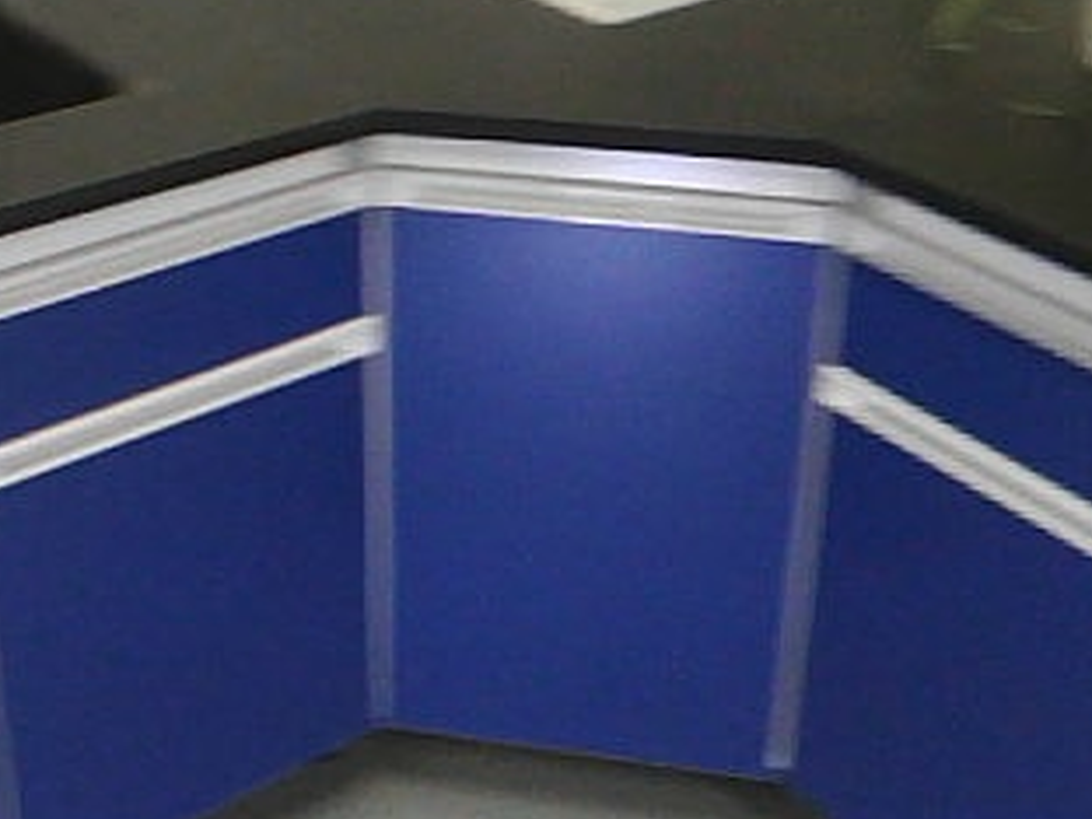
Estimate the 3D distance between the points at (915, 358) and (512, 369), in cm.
34.4
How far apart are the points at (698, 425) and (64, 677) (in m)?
0.592
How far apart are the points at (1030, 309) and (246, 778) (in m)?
0.895
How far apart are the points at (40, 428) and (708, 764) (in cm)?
75.2
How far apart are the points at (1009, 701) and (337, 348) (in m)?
0.618
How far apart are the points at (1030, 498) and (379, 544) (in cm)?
58.9
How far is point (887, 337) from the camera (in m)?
1.337
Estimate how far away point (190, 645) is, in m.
1.576
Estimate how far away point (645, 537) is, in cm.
155.9
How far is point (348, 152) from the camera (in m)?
1.449
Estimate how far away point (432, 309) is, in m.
1.491
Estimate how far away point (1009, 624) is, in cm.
132.4
